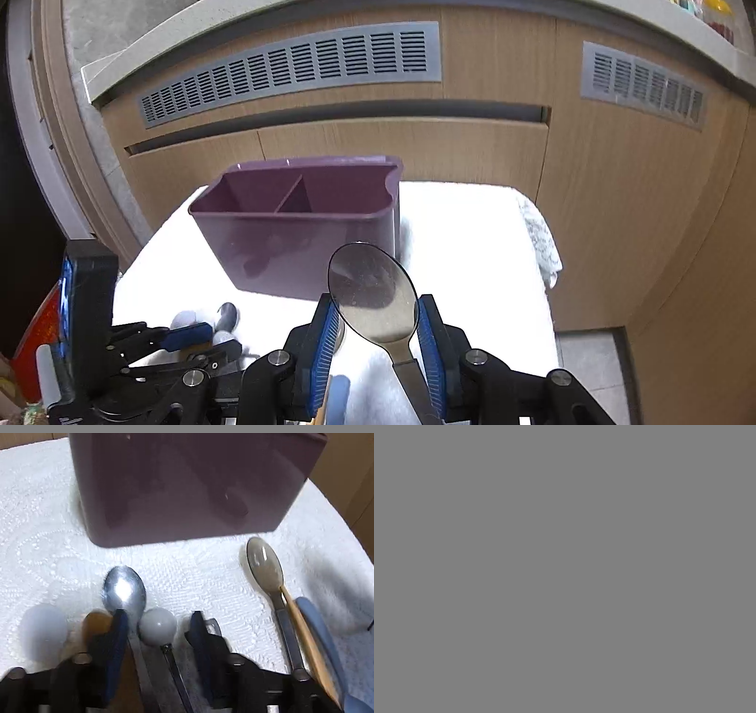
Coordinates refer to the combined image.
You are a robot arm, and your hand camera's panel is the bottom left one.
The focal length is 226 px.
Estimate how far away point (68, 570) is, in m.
0.151
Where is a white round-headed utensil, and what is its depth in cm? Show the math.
Pixel: (158, 627)
Opposite edges: (137, 624), (176, 629)
Apparent size = √((176 - 137)² + (629 - 624)²) = 39 px
True size ≈ 2.1 cm
Depth = focal length · true size / apparent size = 226 · 2.1 / 39 = 12.2 cm
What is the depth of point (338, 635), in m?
0.134
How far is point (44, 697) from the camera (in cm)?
6.4
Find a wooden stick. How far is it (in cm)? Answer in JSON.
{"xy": [305, 638], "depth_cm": 12.7}
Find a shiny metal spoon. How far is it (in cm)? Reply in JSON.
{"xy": [124, 592], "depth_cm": 13.2}
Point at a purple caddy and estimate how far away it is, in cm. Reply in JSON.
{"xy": [185, 473], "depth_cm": 12.7}
